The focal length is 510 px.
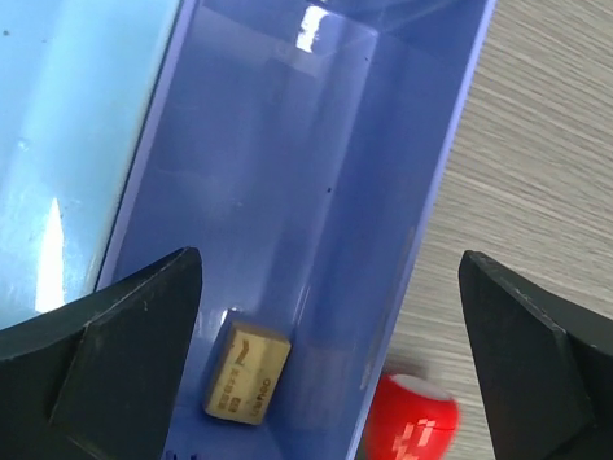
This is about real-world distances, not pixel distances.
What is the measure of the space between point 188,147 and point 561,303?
0.13m

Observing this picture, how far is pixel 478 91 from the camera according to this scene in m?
0.21

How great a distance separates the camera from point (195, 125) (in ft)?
0.60

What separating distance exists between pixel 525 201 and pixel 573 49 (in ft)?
0.24

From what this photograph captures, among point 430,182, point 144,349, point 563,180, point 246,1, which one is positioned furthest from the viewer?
point 563,180

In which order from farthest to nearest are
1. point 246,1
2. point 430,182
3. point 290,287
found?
point 290,287, point 246,1, point 430,182

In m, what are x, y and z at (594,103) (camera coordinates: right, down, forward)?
(0.134, -0.059, 0.224)

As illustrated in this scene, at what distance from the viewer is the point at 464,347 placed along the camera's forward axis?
0.743 feet

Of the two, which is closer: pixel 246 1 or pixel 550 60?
pixel 246 1

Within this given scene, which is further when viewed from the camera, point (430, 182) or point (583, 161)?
point (583, 161)

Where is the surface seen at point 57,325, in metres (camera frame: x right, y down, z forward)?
(-0.043, 0.016, 0.091)

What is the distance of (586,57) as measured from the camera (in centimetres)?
22.0

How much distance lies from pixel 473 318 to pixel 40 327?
0.331ft

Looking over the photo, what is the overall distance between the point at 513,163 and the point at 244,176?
11.9 cm

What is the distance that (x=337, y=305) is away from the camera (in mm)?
175

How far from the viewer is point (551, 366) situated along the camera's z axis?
86mm

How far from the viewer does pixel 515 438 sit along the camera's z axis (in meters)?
0.10

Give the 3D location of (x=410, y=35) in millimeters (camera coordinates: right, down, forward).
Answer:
(36, -67, 170)

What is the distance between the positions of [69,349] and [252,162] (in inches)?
4.59

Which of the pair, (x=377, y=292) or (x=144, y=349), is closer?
(x=144, y=349)

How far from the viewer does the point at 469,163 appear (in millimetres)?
213

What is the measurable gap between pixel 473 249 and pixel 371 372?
0.10 m

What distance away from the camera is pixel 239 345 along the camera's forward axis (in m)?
0.19
